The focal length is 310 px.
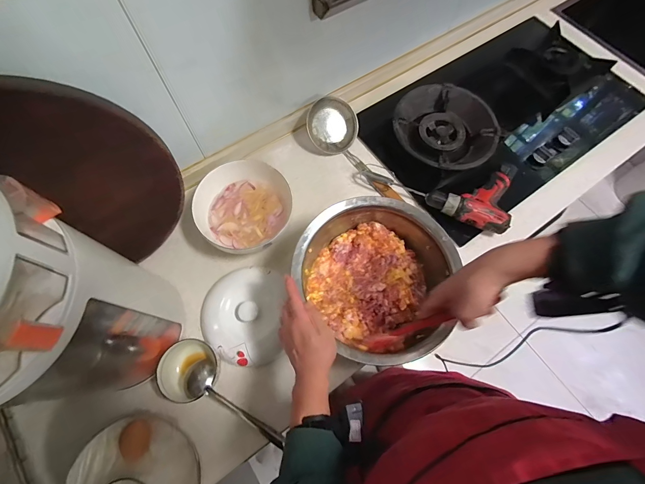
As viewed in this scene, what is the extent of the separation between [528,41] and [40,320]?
1.367m

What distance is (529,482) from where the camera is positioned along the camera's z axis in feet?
0.687

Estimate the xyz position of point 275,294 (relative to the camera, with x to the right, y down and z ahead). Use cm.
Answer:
(-9.5, 10.8, 62.7)

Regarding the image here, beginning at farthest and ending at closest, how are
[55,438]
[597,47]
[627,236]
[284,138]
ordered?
[597,47] > [284,138] > [55,438] > [627,236]

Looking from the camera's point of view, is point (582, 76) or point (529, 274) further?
point (582, 76)

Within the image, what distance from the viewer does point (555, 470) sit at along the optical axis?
209 millimetres

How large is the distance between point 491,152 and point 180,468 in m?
0.846

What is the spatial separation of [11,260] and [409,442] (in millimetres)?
410

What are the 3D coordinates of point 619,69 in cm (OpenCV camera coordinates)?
(84.3, -49.1, 87.1)

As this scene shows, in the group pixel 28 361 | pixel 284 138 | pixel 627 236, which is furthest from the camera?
pixel 284 138

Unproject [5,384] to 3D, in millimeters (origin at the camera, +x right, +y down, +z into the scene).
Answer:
(-303, 137, 294)

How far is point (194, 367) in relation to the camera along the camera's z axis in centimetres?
57.0

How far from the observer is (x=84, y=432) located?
541 millimetres

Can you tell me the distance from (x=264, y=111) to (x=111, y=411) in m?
0.684

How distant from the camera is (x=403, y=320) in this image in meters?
0.544

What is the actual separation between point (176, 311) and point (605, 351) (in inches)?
57.23

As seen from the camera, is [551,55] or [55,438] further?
[551,55]

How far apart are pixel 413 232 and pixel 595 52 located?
87.8 centimetres

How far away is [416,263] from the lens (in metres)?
0.606

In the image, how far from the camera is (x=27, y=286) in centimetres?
28.5

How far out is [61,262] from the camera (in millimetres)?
326

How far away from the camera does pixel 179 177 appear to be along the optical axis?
0.575 meters

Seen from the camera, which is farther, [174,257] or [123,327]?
[174,257]
